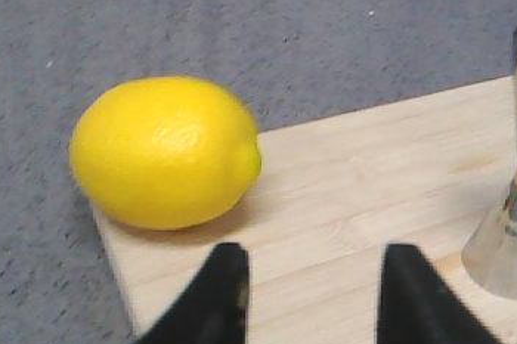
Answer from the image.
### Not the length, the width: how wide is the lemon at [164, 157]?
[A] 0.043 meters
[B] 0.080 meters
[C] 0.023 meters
[B]

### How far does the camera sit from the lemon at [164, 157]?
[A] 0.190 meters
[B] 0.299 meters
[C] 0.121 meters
[B]

